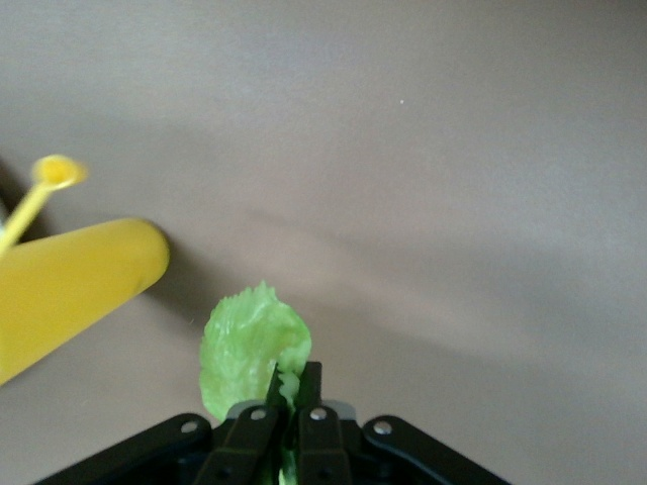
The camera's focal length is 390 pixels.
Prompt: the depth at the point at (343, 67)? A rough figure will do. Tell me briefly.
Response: The depth of the point at (343, 67) is 223 millimeters.

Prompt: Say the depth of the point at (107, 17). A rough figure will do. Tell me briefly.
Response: The z-distance from the camera to the point at (107, 17) is 225 millimeters.

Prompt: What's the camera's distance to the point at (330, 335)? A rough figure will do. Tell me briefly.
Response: Measured from the camera, the point at (330, 335) is 254 millimeters away.

